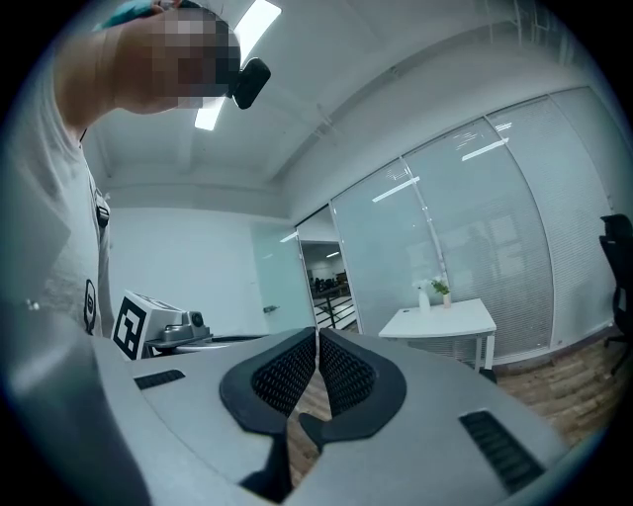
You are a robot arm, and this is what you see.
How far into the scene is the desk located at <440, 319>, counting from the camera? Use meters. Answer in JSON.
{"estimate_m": 0.86}
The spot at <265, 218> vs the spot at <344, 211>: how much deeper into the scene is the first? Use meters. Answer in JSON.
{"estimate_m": 0.38}
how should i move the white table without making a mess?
take the plants off first, then lift it
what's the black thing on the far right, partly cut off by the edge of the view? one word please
chair
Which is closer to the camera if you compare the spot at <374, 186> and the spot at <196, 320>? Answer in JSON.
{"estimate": "spot at <196, 320>"}
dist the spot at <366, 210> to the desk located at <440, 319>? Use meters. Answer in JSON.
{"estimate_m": 1.33}
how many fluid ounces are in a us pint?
there are 16 us fluid ounces in a us pint.
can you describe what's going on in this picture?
it's a fisheye view of a bright office-like room, with a gripper's dark textured jaws in the foreground and a person in a white top on the left. behind them are frosted glass partitions, an open doorway and a small white table with greenery on it. there's also a white cube with a black and white marker pattern on the left.
